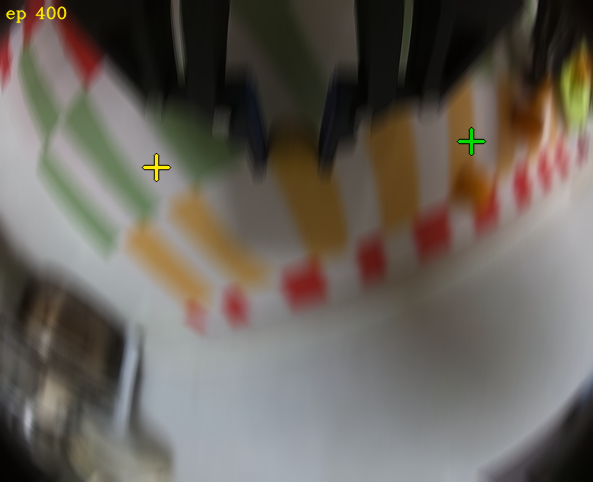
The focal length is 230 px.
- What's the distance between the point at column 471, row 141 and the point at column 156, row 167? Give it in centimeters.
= 24
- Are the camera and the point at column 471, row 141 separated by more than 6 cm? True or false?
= True.
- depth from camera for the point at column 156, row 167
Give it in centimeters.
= 13
